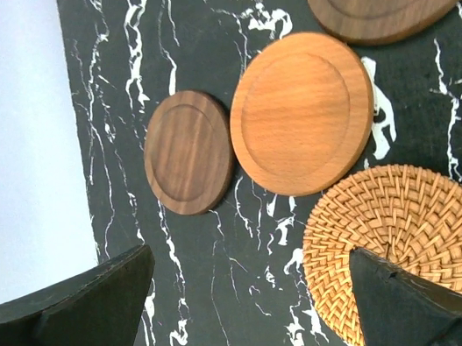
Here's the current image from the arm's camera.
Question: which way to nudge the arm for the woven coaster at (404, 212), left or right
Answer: right

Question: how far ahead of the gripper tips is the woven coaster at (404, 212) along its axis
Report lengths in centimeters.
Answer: 2.4

